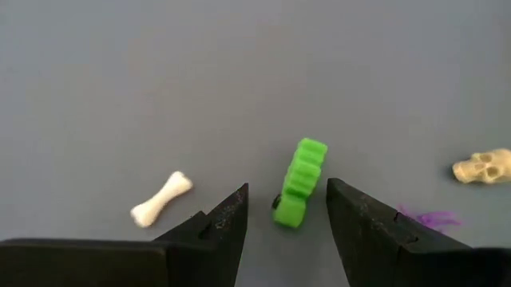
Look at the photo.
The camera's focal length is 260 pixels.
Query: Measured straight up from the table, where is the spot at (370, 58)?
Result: It's 0 millimeters up.
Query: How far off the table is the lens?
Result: It's 111 millimeters up.
